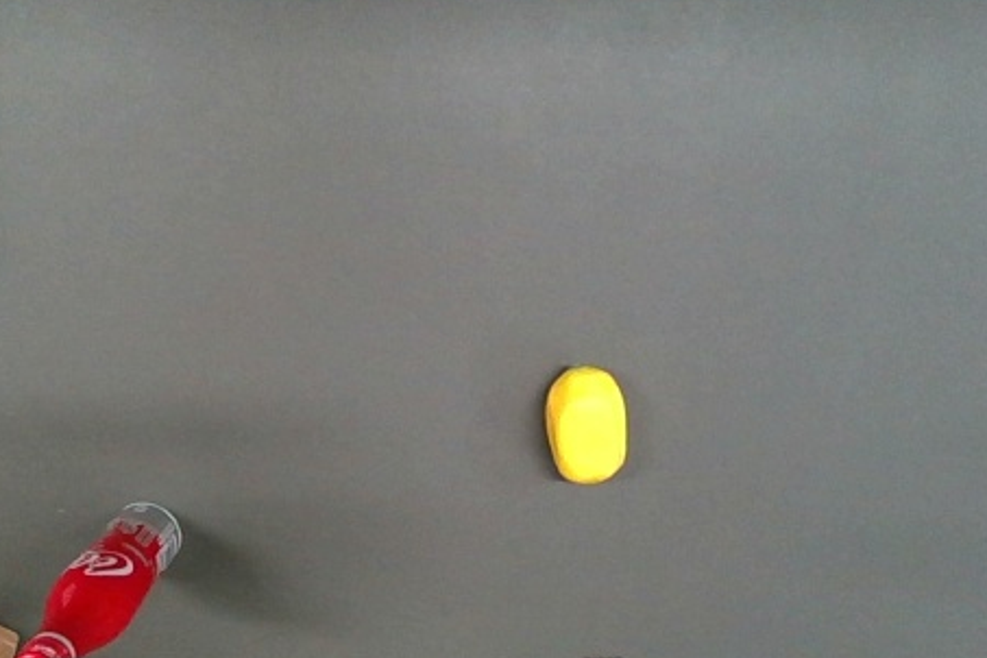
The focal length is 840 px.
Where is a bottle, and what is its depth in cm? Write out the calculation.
Position in the image: (94, 602)
Opposite edges: (61, 575), (127, 622)
Apparent size = √((127 − 61)² + (622 − 575)²) = 81 px
Actual size ≈ 5.0 cm
Depth = focal length × actual size ÷ apparent size = 840 × 5.0 ÷ 81 = 51.9 cm
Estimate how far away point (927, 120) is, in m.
0.541
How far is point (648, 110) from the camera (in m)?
0.544
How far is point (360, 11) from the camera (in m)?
0.535
